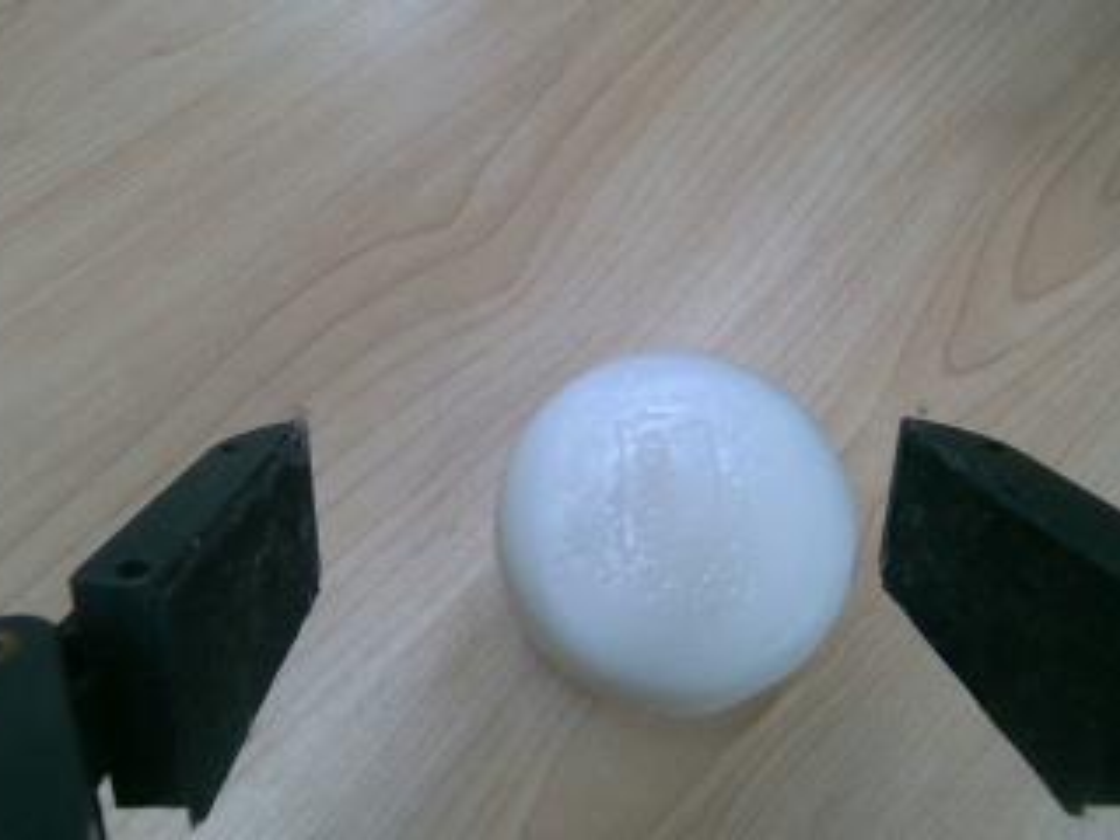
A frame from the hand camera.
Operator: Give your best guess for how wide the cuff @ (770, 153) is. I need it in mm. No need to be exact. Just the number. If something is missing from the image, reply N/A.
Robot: N/A
